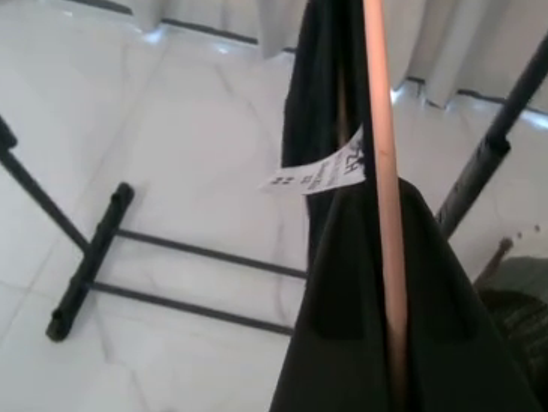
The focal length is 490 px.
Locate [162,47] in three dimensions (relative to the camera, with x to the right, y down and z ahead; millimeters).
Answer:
(-337, -488, 1550)

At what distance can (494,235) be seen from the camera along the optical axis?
1239mm

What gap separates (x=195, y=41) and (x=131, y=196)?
568mm

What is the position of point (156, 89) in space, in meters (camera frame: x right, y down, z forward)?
(-0.337, -0.340, 1.477)

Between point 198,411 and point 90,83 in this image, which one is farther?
point 90,83

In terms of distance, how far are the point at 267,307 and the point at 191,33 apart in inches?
36.03

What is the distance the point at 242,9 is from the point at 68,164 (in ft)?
2.173

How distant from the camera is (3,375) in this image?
1104 mm

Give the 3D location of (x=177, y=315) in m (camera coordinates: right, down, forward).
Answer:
(-0.216, 0.251, 1.156)

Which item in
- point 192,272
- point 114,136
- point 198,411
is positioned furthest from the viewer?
point 114,136

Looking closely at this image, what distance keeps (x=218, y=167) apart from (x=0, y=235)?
0.544 metres

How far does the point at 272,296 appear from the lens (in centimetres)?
117.2

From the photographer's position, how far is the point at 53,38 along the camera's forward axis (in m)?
1.569

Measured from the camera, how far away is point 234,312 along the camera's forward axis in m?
1.156

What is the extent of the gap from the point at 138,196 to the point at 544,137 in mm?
1172

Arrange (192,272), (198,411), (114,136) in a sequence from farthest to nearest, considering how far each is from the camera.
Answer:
(114,136) > (192,272) > (198,411)

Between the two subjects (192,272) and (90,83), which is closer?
(192,272)

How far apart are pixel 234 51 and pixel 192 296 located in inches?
30.81

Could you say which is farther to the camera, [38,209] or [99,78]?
[99,78]

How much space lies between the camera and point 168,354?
111.5 centimetres

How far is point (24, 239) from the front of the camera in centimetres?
125.1

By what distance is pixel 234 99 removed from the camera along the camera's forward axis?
57.34 inches

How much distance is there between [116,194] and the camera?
1.266 m
